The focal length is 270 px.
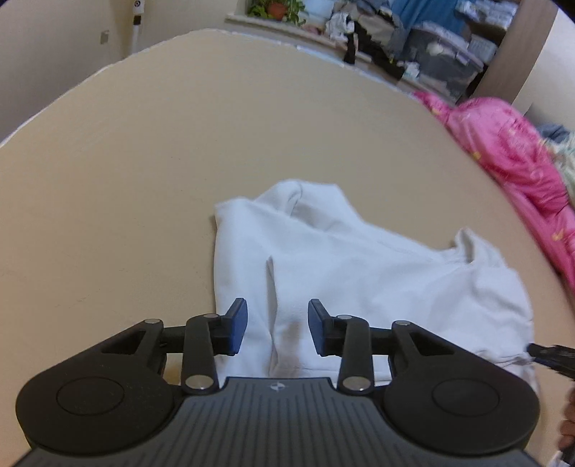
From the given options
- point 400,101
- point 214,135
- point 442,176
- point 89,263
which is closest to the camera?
point 89,263

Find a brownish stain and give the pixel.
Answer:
(293, 332)

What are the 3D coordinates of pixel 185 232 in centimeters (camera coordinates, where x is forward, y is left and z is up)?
(24.5, 9.0, 1.2)

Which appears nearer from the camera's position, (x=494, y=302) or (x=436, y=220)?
(x=494, y=302)

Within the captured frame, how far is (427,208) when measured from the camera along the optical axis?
43.1 cm

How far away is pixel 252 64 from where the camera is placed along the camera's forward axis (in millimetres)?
658

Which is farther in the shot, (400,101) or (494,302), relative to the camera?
(400,101)

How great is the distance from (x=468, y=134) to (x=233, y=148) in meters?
1.094

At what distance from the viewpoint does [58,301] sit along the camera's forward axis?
0.161 m

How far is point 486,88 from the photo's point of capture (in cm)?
141.7

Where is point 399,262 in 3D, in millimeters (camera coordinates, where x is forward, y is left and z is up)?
(261, -122, -18)

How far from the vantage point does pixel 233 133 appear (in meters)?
0.377

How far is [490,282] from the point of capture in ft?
0.920

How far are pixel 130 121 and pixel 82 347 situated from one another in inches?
12.71

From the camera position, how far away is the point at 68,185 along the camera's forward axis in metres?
0.229

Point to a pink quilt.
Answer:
(514, 151)

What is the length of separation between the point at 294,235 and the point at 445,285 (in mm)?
176

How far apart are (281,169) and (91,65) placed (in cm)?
175.4

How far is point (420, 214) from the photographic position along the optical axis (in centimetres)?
40.7

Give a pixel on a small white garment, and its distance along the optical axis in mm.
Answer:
[341,266], 239 mm
